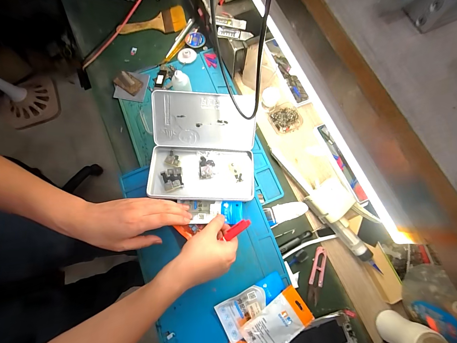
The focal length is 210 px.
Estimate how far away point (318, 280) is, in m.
0.39
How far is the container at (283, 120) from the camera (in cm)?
46.2
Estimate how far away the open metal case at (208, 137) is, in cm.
40.4
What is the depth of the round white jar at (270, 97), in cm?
45.8
